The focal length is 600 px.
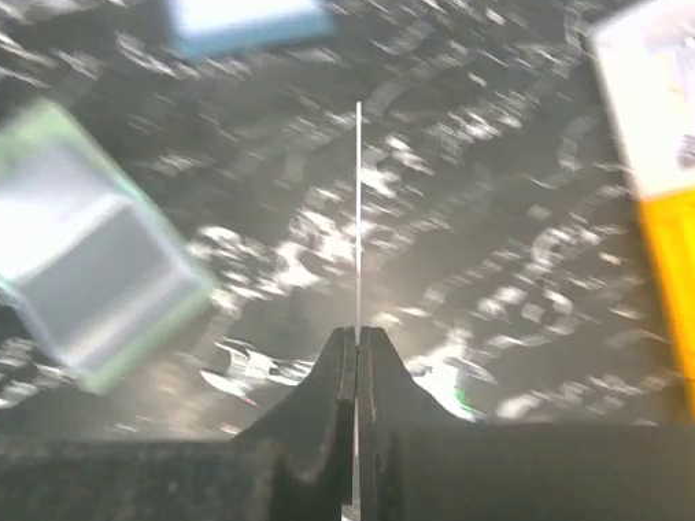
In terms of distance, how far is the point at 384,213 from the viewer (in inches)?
15.81

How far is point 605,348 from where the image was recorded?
40.2 cm

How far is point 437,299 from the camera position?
1.307 feet

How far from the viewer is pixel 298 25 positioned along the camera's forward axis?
40.0 centimetres

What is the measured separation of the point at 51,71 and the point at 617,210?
0.40 metres

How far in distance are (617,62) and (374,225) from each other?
193mm

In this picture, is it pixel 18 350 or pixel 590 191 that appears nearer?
pixel 18 350

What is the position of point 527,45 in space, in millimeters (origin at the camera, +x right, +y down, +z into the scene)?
(128, -153, 418)

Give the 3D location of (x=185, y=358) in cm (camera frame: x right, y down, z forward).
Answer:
(-10.4, 6.3, 38.6)

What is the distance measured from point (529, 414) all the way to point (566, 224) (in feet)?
0.44

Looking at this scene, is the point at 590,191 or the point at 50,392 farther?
the point at 590,191

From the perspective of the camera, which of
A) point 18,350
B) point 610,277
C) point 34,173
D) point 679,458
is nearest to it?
point 679,458

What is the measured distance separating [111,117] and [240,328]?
16.4cm

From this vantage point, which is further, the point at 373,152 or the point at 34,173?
the point at 373,152

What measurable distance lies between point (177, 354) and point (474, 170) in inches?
9.18

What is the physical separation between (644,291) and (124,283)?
346mm

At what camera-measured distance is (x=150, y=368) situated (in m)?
0.38

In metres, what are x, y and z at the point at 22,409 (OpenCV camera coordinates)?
(-0.204, 0.094, 0.378)

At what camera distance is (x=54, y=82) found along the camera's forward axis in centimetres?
39.7

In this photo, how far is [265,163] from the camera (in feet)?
1.31

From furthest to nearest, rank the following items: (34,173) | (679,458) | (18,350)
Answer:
(18,350)
(34,173)
(679,458)

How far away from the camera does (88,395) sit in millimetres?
381

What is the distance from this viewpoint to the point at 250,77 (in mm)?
405
